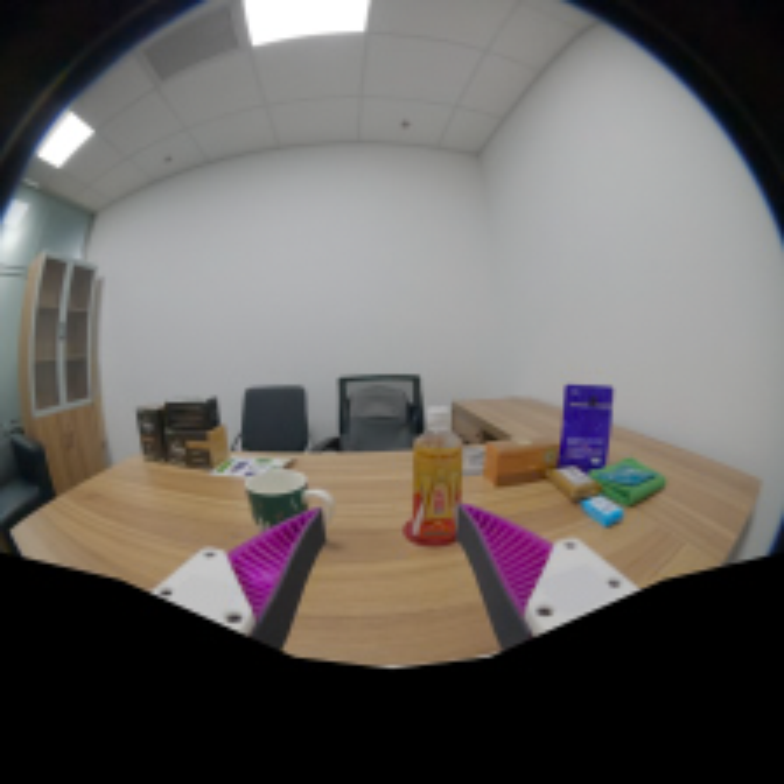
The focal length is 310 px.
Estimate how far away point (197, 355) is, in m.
1.655
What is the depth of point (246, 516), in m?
0.436
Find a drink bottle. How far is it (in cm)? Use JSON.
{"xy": [435, 488], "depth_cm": 37.0}
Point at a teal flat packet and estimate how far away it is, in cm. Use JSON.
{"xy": [628, 484], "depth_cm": 40.6}
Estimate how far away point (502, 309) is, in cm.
183.6
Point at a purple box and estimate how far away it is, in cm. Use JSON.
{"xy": [586, 425], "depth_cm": 56.3}
